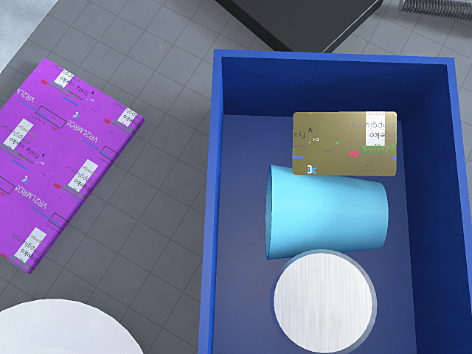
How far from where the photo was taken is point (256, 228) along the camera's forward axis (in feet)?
1.623

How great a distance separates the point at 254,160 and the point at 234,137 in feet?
0.105

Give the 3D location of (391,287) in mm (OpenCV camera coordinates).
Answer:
(148, 105, 480)

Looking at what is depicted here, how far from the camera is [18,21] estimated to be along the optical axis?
162.8 cm

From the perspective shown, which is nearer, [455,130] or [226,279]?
[455,130]

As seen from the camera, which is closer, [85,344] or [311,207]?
[311,207]

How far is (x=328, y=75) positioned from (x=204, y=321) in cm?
23.3

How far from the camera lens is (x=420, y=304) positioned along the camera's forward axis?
0.457m

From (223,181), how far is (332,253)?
14.5 centimetres

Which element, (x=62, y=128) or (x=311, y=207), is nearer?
(x=311, y=207)

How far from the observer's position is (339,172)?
42.7cm

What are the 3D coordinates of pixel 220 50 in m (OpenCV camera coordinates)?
(-0.013, -0.105, 0.419)

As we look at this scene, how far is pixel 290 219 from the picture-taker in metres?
0.415

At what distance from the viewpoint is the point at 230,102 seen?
500 mm

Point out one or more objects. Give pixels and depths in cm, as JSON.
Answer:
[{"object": "can", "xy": [323, 302], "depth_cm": 40.0}, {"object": "cup", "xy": [322, 214], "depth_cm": 41.9}]

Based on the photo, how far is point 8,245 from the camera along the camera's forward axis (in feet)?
1.575

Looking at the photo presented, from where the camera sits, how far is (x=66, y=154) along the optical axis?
0.507 m

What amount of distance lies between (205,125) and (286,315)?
0.220m
